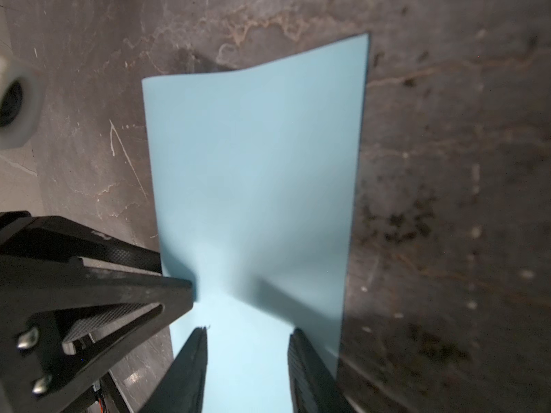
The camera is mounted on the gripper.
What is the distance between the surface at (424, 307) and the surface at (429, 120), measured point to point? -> Approximately 4.7 cm
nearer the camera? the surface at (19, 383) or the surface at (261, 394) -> The surface at (19, 383)
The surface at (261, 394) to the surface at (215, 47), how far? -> Approximately 15.0 cm
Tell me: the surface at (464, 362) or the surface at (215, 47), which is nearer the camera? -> The surface at (464, 362)
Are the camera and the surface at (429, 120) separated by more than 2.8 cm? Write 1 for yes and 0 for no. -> 1
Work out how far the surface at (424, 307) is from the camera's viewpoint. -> Approximately 6.9 cm
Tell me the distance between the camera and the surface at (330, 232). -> Approximately 7.9 cm
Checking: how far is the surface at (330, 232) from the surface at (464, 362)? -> Approximately 4.5 cm
